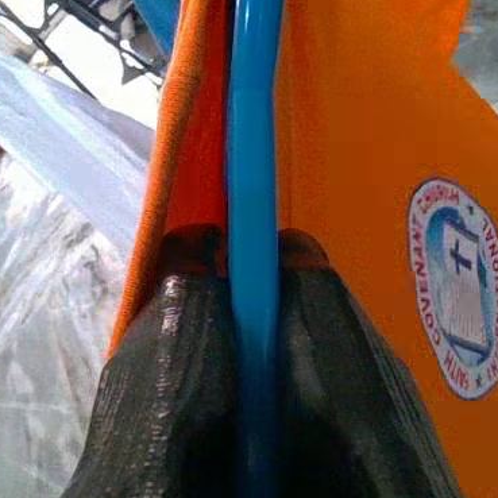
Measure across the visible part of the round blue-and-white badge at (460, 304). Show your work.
Actual span ≈ 6.7 cm
Opposite edges: (447, 180), (471, 400)
Apparent span = √((471 − 447)² + (400 − 180)²) = 221 px
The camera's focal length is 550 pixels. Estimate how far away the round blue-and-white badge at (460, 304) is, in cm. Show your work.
Distance from the camera = focal length × actual span / apparent span = 550 × 6.7 / 221 = 16.7 cm
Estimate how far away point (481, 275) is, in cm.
17.4
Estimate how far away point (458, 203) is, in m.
0.17
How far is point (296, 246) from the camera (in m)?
0.08
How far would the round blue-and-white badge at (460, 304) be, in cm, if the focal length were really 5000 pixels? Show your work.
Distance from the camera = focal length × actual span / apparent span = 5000 × 6.7 / 221 = 151.6 cm
